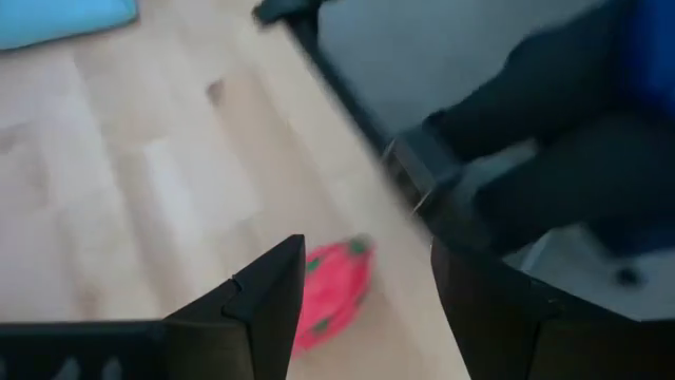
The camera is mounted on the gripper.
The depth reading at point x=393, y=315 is 23 cm.
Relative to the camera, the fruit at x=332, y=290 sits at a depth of 19 cm.
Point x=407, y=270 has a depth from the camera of 24 cm.
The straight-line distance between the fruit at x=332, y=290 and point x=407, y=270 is 7 cm.
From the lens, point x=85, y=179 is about 27 cm away.
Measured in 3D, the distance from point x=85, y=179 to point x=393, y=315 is 26 cm.
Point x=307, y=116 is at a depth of 29 cm.
